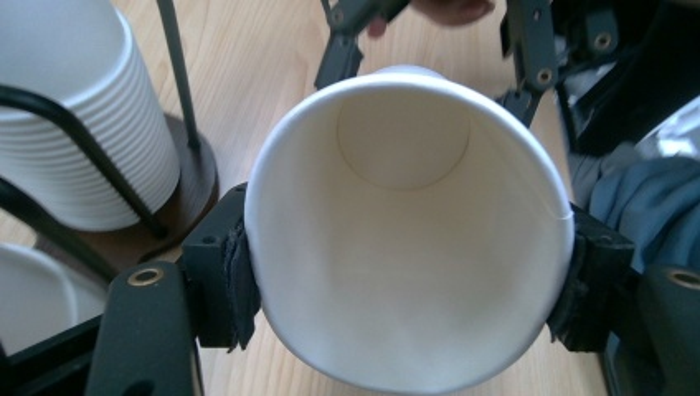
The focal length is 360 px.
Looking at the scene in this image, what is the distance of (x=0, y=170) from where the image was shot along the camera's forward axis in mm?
153

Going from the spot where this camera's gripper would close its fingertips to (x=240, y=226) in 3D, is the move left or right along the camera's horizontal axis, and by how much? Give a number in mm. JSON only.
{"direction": "left", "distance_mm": 33}

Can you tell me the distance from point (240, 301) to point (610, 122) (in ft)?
1.625

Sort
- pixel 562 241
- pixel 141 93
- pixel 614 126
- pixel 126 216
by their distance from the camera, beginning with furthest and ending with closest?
pixel 614 126 → pixel 126 216 → pixel 141 93 → pixel 562 241

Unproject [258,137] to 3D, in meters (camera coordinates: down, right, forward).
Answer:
(-0.045, -0.068, 0.266)

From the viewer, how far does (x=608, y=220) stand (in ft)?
0.923

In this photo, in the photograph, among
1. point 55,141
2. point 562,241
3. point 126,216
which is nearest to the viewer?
point 562,241

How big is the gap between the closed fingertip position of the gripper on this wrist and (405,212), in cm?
2.7

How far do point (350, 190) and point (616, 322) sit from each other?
0.088m

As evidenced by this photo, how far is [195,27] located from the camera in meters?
0.308

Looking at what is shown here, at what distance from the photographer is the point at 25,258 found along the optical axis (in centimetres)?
13.0

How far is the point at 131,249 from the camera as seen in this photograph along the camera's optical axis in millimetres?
200

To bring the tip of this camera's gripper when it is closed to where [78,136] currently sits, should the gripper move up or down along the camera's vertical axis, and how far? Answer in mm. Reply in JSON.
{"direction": "up", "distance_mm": 29}

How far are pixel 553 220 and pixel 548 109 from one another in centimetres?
32.9

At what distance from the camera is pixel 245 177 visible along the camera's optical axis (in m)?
0.249

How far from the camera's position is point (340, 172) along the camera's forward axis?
0.428ft

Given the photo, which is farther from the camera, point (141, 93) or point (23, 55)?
point (141, 93)

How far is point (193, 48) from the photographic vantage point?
11.62 inches

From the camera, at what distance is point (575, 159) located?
1.249 ft

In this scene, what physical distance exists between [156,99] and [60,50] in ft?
0.203

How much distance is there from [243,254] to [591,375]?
10.19 inches

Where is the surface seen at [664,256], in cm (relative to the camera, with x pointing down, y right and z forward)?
(4.2, 22.5, 25.4)

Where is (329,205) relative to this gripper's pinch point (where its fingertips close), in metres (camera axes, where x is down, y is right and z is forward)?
(-0.005, -0.016, 0.005)

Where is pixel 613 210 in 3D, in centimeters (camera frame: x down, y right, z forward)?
(1.0, 21.1, 28.5)

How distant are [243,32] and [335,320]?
0.986 ft

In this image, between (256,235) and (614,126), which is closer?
(256,235)
